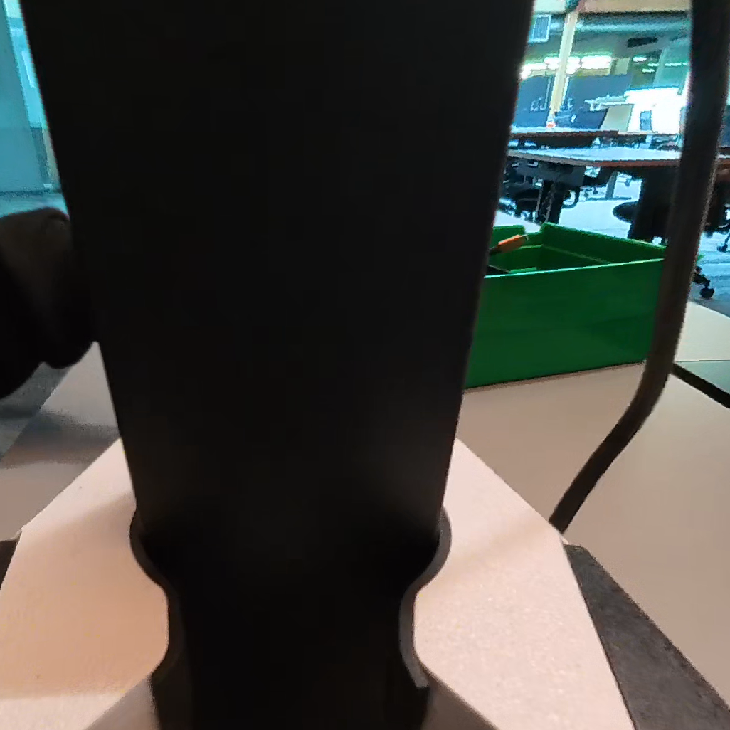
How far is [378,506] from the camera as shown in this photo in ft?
0.273

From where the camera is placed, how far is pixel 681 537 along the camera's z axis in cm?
34.5

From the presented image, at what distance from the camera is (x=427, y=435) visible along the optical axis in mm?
80

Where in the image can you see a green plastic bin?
(561, 315)

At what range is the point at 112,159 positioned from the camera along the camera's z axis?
0.061 metres

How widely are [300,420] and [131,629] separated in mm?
36

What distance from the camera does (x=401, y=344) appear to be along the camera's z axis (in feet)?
0.244

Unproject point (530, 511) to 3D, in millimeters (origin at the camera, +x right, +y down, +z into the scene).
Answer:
(28, 27, 99)

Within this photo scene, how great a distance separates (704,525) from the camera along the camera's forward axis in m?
0.358

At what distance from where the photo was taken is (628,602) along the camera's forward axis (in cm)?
8.1

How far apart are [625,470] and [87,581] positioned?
1.337 ft

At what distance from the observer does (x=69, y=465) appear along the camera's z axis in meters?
0.379

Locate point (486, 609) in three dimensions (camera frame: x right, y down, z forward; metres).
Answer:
(0.016, 0.035, 0.077)

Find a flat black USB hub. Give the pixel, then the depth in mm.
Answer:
(272,226), 67 mm
